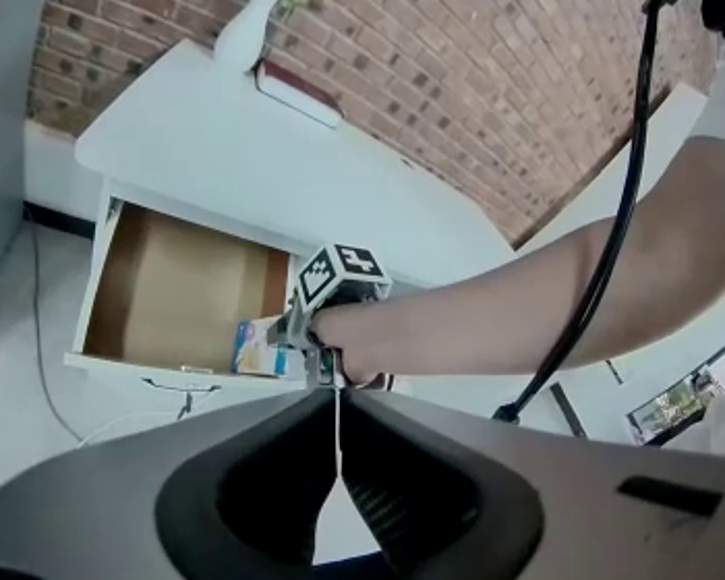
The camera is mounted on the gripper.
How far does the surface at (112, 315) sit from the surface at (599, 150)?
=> approx. 221.8cm
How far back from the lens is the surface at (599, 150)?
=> approx. 146.0cm
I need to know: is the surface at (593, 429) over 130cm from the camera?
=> yes
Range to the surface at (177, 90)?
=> approx. 41.8cm
